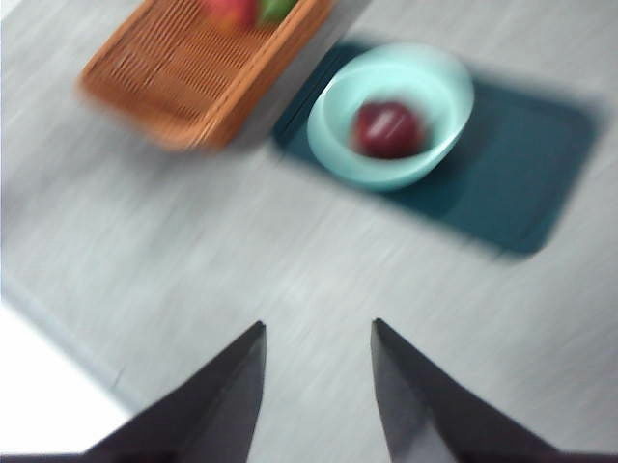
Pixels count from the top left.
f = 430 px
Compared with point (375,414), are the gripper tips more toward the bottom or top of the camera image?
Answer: Top.
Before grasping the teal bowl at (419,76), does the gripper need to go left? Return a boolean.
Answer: False
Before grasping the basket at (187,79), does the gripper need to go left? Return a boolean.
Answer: True
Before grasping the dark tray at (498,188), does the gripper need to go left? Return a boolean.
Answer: False
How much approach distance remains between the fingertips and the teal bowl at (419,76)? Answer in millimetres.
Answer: Approx. 290 millimetres.
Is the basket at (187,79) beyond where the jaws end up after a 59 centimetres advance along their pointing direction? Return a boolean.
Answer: False
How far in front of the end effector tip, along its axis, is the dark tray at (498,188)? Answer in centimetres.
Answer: Approx. 24 centimetres.
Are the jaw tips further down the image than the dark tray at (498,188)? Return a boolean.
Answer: True.
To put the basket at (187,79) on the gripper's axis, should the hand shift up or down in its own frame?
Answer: Up.
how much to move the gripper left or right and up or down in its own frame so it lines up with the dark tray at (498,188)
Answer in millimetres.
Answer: 148 millimetres to the right and 25 millimetres down.
